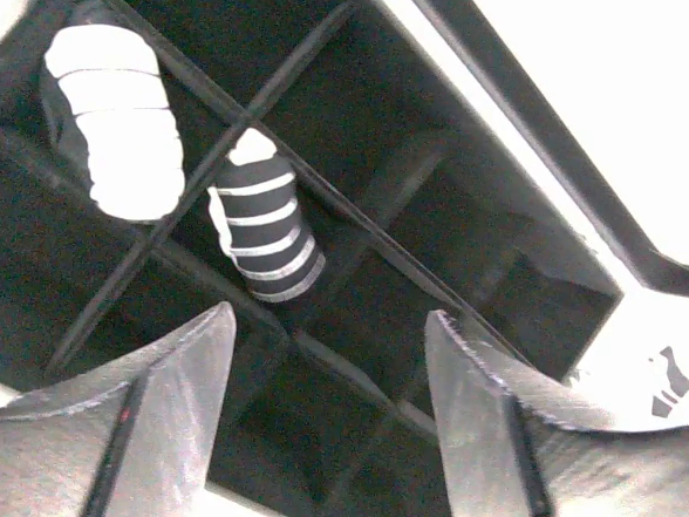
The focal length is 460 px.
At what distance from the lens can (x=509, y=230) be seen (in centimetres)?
29.1

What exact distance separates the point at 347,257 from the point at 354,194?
0.052 m

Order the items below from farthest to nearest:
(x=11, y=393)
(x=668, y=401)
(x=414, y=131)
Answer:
(x=668, y=401) → (x=414, y=131) → (x=11, y=393)

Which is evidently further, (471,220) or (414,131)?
(471,220)

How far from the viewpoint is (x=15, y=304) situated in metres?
0.222

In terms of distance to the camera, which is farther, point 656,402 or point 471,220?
point 656,402

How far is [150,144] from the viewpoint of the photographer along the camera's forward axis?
0.208 meters

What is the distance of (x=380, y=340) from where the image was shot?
311 mm

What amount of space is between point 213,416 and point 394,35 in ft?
0.605

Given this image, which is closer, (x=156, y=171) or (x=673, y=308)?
(x=156, y=171)

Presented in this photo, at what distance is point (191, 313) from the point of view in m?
0.270

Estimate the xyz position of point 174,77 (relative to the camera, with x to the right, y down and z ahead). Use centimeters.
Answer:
(-8.1, -8.6, 21.9)

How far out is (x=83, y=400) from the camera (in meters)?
0.074

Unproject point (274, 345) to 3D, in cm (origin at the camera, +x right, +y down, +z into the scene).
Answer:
(-3.8, 4.7, 24.8)

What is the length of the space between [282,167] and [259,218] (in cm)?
2.8

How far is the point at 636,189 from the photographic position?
254 millimetres

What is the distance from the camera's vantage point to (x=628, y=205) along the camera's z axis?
0.264 m

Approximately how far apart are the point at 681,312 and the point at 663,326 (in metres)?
0.025

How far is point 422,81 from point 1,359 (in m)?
0.232

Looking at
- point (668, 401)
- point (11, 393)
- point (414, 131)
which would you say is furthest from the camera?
point (668, 401)

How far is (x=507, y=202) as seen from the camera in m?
0.290

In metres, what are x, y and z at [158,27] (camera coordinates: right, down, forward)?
(-0.095, -0.118, 0.235)

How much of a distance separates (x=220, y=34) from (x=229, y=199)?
9.3cm
